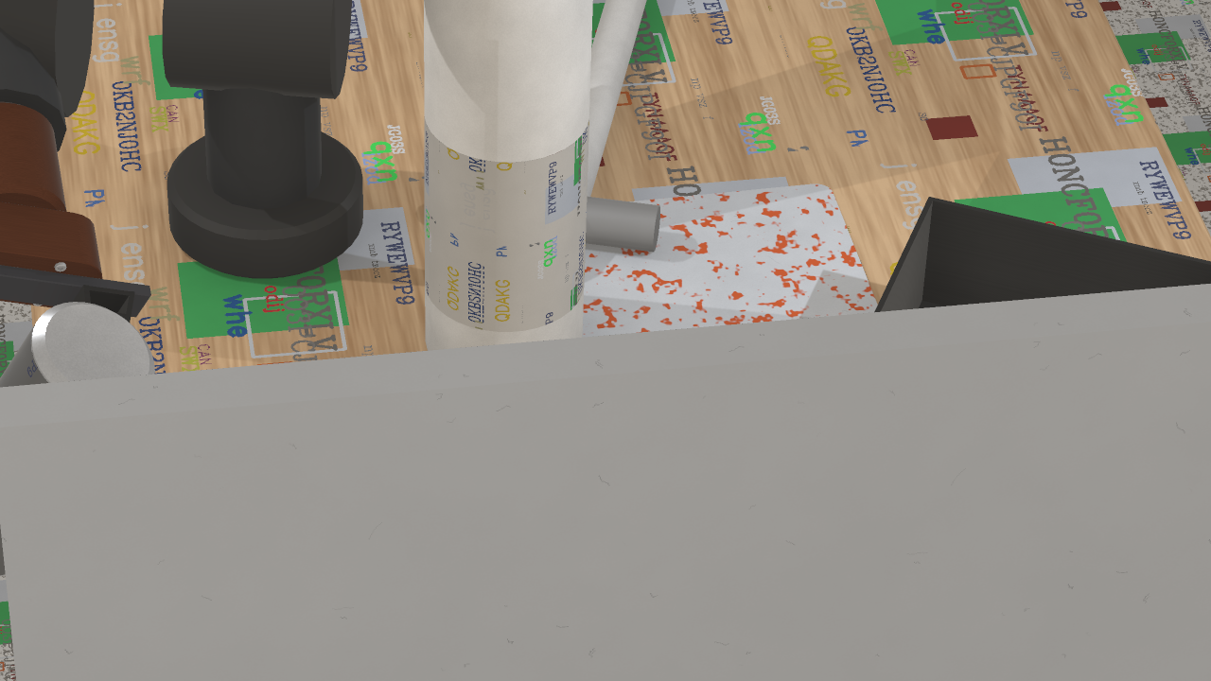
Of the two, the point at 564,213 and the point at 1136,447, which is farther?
the point at 564,213

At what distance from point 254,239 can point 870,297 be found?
1.152 feet

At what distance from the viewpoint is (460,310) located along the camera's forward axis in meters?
1.998

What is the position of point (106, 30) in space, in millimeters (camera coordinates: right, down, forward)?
(-309, -192, 2279)

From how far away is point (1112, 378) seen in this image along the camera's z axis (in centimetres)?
124.6

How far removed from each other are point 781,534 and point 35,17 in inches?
19.85

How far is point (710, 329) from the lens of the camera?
4.025 feet

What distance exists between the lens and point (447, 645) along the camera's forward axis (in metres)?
1.274

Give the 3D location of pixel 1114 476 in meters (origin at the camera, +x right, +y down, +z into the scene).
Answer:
(0.176, 0.047, 1.276)

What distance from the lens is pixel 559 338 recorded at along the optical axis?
6.622ft

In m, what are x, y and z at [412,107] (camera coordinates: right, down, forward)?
(-0.116, -0.141, 2.226)

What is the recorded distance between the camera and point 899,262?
2001 mm

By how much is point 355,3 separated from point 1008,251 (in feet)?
1.606

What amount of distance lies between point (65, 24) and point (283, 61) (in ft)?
1.263

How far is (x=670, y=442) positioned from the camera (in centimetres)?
123.1

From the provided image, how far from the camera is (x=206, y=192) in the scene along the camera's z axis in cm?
209.7

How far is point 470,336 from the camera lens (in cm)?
200.6

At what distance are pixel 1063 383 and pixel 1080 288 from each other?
2.660 ft

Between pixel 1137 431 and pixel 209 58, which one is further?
pixel 209 58

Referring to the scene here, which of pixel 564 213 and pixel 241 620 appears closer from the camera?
pixel 241 620

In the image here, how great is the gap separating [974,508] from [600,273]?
846 millimetres
